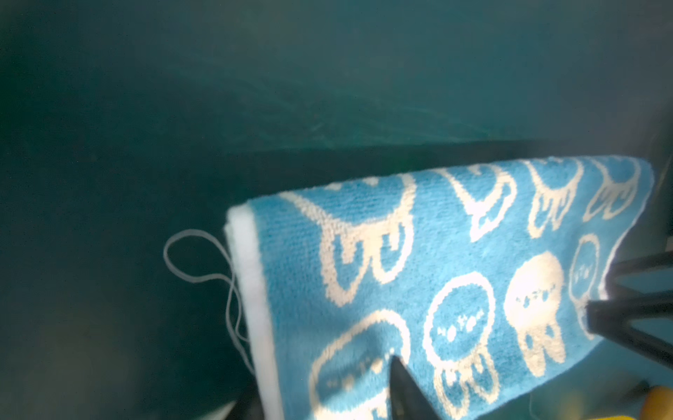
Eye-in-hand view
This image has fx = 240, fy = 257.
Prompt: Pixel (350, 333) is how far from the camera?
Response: about 8.2cm

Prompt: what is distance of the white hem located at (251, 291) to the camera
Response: about 6.3cm

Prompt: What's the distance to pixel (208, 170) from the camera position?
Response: about 7.8cm

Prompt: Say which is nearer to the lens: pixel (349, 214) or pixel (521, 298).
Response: pixel (349, 214)

